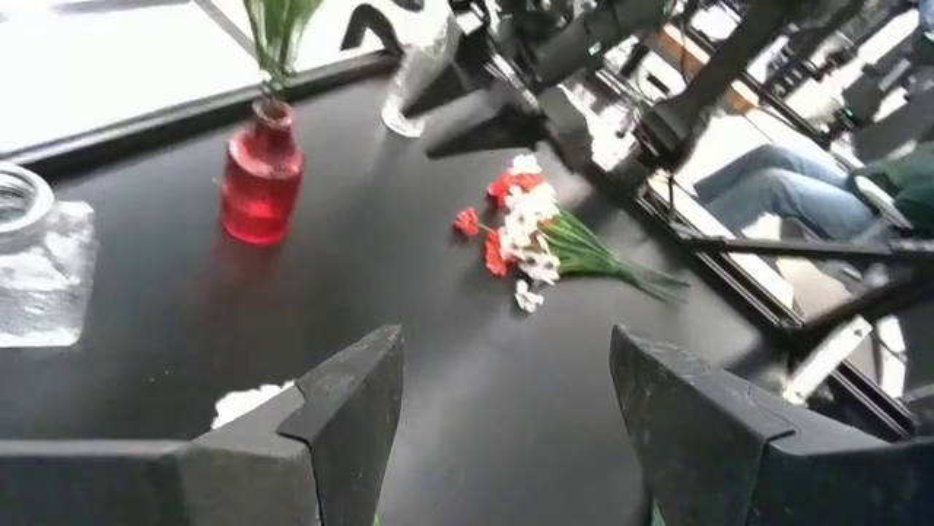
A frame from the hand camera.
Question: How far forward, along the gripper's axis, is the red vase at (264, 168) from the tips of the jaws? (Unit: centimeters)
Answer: 27.5 centimeters

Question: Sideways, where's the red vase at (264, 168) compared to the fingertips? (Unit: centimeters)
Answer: 17.2 centimeters left

